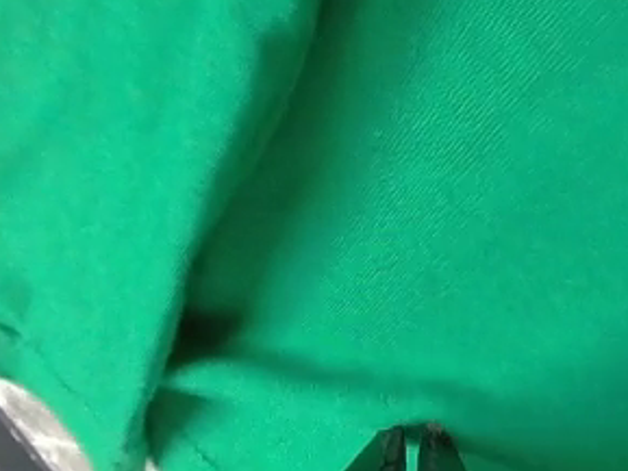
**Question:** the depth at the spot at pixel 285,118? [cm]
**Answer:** About 14.9 cm.

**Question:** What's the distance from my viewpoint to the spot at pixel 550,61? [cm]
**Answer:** Roughly 11.0 cm.

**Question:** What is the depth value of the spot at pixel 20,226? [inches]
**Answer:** The spot at pixel 20,226 sits about 8.9 in away.

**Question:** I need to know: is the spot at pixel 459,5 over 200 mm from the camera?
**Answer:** no

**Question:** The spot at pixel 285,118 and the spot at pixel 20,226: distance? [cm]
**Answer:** Roughly 10.5 cm in a straight line.

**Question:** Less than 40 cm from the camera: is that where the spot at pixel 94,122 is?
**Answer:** yes

